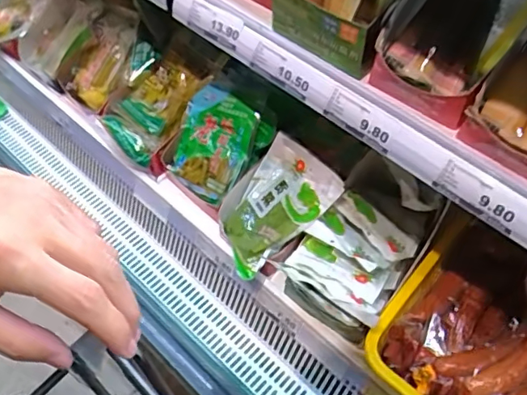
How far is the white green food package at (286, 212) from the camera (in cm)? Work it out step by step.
Endpoints: (327, 166), (238, 275)
Real size: about 20.9 cm
Size in the image = sqrt((327 - 238)^2 + (275 - 166)^2) = 141 px
Focal length: about 530 px
Distance = focal length * real size / size in the image = 530 * 20.9 / 141 = 78.6 cm
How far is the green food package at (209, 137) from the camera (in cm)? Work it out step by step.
Endpoints: (230, 93), (198, 197)
Real size: about 17.5 cm
Size in the image = sqrt((230 - 198)^2 + (197 - 93)^2) = 109 px
Distance = focal length * real size / size in the image = 530 * 17.5 / 109 = 85.1 cm
